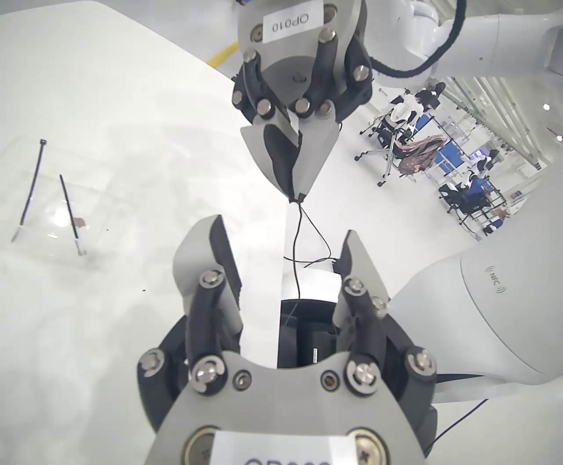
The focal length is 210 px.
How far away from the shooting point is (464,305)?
0.965 feet

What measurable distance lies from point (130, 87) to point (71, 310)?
375 mm

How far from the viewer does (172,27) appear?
74.07 inches

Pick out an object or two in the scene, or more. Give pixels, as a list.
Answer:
- thin black zip tie [294, 247]
- clear plastic sheet [52, 228]

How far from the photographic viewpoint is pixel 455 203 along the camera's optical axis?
4102 millimetres

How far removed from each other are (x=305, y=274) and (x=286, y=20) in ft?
2.227

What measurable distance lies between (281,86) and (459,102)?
17.525 feet

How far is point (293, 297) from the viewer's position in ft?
2.061

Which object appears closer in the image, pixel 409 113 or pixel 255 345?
pixel 255 345

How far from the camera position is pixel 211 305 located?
77 millimetres

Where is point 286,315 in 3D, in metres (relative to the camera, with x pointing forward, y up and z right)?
(0.635, -0.251, 0.002)

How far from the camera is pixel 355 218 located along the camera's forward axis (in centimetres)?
195.0

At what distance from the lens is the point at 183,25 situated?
2.023 metres

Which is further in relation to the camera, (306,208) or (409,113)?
(409,113)

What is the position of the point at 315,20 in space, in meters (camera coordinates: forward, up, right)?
(0.098, 0.105, 0.014)

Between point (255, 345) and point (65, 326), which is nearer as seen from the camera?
point (65, 326)

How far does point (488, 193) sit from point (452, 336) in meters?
5.144

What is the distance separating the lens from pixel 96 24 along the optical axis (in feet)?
1.242
